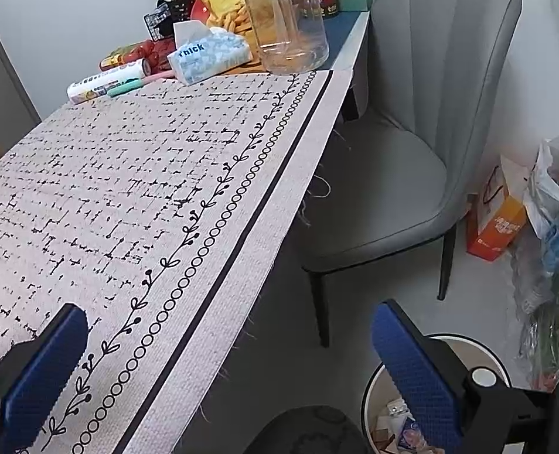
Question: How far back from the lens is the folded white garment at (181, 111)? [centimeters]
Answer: I don't see a folded white garment.

